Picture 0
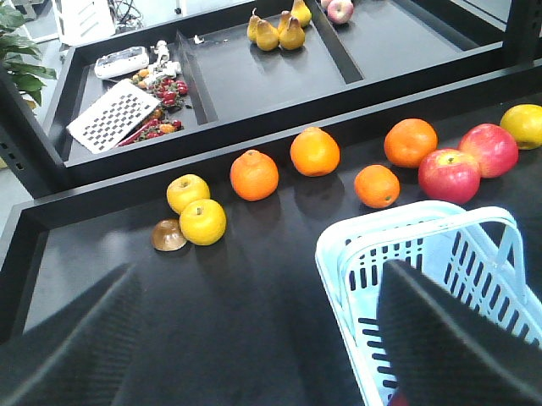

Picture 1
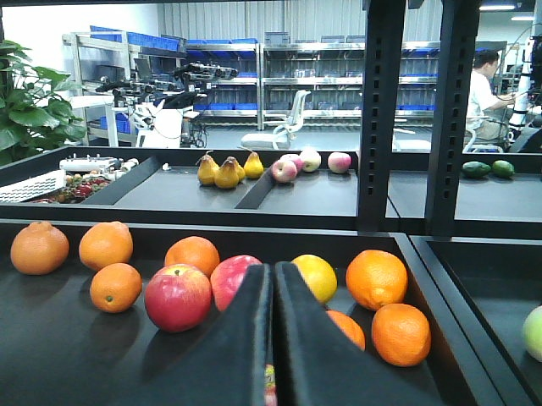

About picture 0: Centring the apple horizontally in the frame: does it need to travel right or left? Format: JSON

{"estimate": "left"}

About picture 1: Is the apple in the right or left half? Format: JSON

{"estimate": "left"}

